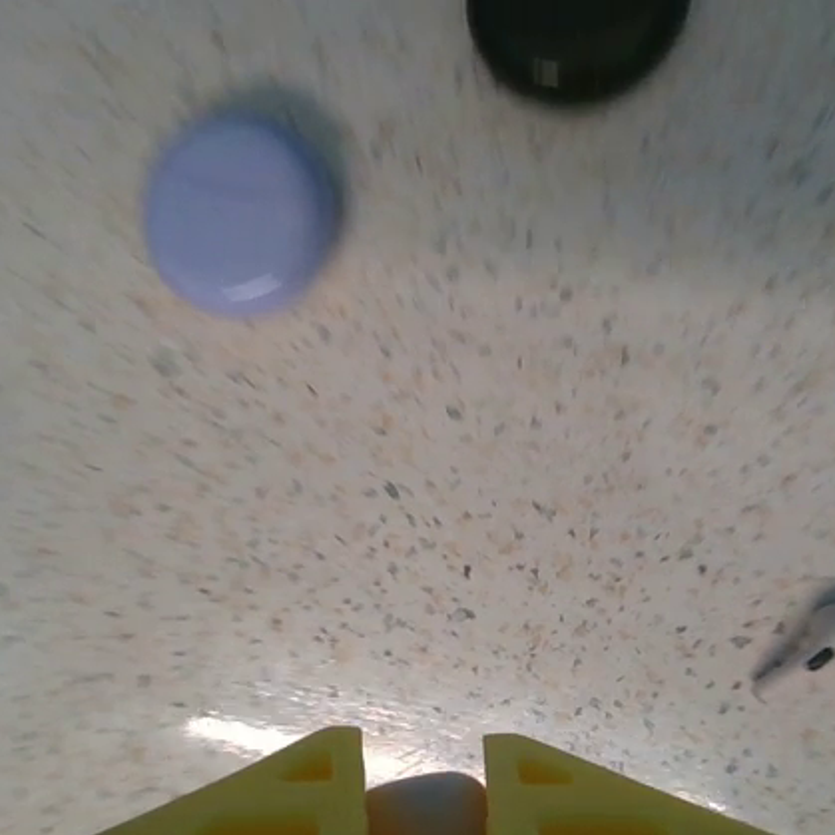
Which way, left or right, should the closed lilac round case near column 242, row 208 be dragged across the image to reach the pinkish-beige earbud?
Right.
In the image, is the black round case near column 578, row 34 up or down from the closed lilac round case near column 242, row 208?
Up.
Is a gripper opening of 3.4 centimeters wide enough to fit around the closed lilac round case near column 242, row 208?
No.
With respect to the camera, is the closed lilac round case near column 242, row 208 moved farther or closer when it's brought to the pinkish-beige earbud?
Closer.
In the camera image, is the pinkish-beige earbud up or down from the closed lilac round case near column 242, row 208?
Down.
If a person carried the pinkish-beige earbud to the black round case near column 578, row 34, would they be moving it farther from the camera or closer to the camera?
Farther.
